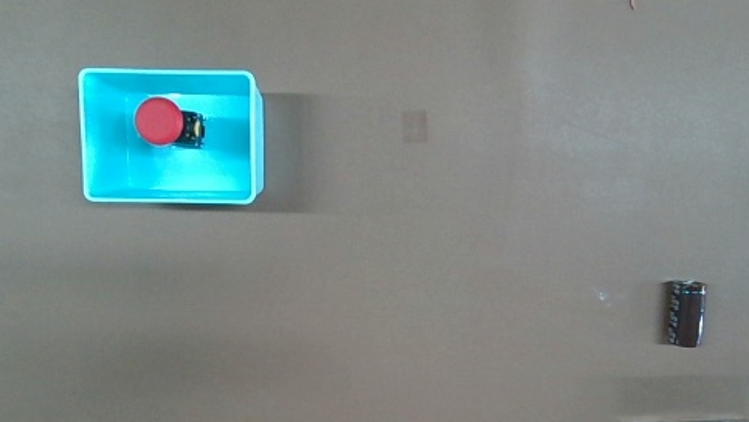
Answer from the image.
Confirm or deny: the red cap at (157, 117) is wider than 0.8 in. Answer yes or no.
Yes

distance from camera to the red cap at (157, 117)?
485 mm

